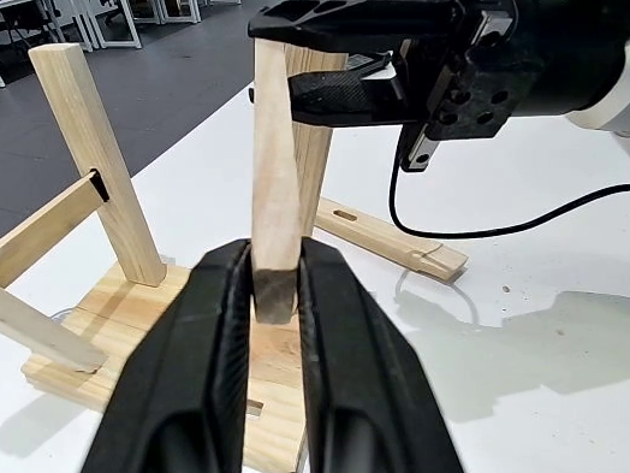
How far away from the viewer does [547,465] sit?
245mm

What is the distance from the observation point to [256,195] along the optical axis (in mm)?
97

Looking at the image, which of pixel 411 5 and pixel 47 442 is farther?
pixel 47 442

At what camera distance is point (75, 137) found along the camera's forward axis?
27.0cm

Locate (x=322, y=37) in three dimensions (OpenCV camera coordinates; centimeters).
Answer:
(0.3, -8.1, 15.0)

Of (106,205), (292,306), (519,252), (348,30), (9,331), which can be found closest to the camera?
(292,306)

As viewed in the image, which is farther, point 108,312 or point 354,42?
point 108,312

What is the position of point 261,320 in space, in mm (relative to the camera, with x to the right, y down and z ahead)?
(-15, 23, 98)

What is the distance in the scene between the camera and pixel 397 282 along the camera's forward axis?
1.239 feet

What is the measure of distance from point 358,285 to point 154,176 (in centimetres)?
59.4

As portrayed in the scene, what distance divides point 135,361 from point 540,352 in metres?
0.34

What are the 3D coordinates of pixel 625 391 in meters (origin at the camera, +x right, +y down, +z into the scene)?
(0.227, 0.114, 0.279)

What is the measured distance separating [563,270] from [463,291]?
0.10m

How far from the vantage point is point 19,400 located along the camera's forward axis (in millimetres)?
302

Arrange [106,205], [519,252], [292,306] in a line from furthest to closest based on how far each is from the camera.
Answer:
1. [519,252]
2. [106,205]
3. [292,306]

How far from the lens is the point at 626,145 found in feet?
0.73

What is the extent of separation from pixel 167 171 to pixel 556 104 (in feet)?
1.82

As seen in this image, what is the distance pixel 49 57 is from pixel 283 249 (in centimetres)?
26.3

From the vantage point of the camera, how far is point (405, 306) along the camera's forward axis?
13.91 inches

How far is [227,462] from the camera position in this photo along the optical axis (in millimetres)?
62

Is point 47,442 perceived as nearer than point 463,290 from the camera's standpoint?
Yes

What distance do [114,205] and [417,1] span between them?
27.1cm

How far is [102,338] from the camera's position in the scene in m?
0.32
